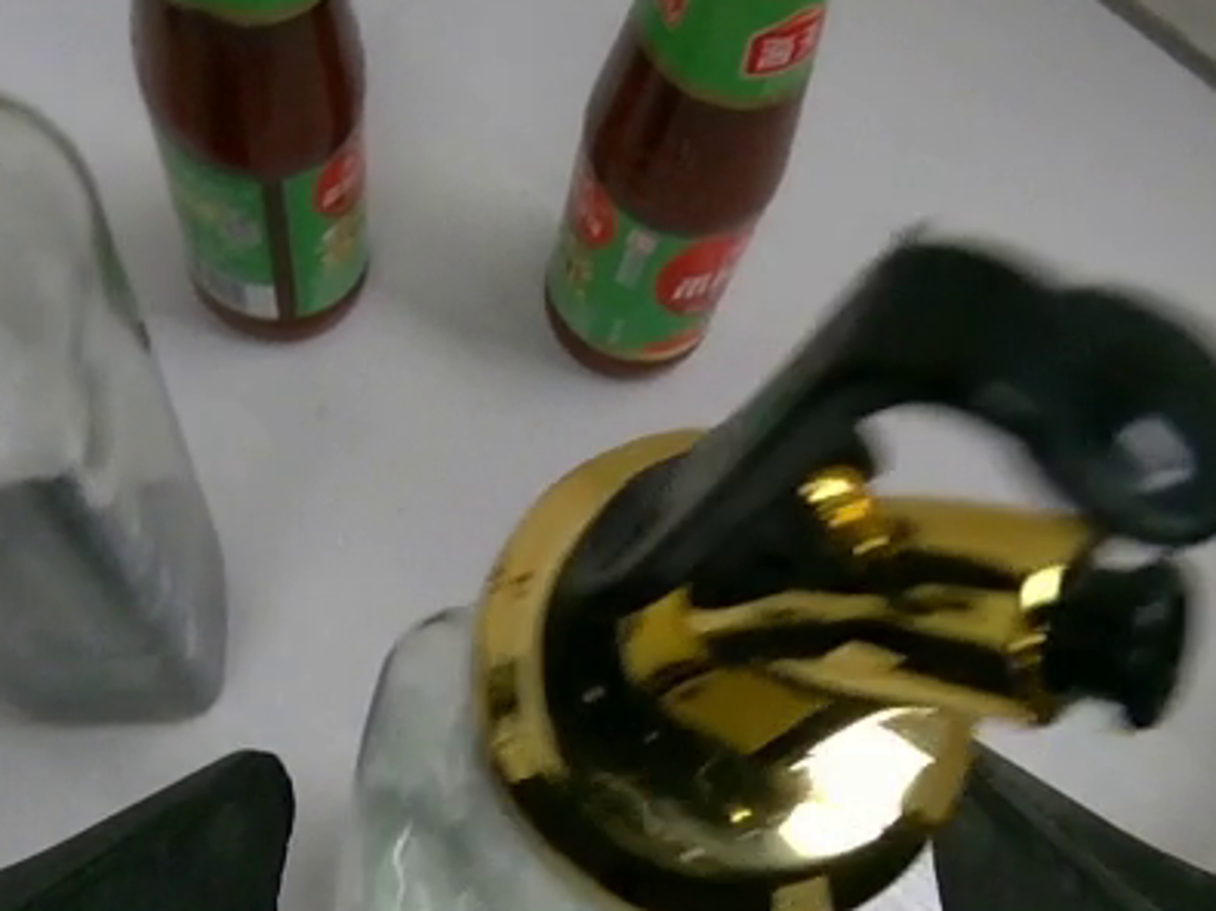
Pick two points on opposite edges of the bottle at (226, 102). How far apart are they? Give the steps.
Physical span ≈ 4.7 cm
Endpoints: (148, 105), (361, 97)
Span in the image = sqrt((361 - 148)^2 + (105 - 97)^2) = 213 px
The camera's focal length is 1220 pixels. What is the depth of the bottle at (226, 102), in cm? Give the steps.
Distance from the camera = focal length * physical span / span in the image = 1220 * 4.7 / 213 = 26.9 cm
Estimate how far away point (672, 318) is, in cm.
34.9
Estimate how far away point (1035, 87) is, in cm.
45.4
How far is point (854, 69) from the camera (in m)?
0.438
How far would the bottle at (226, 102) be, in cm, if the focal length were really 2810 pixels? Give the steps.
Distance from the camera = focal length * physical span / span in the image = 2810 * 4.7 / 213 = 62.0 cm
